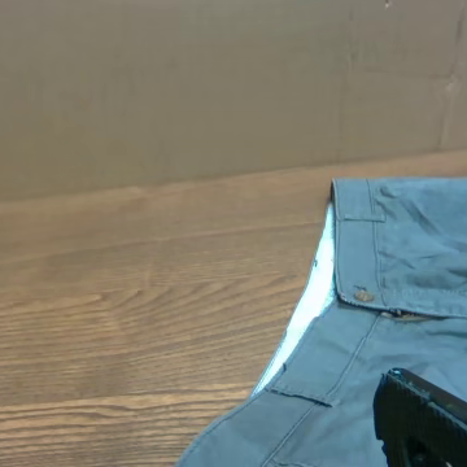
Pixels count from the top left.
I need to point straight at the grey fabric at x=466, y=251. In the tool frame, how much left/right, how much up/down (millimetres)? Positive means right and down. [269, 114]
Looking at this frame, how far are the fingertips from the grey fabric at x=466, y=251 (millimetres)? 402
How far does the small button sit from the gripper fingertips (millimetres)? 305
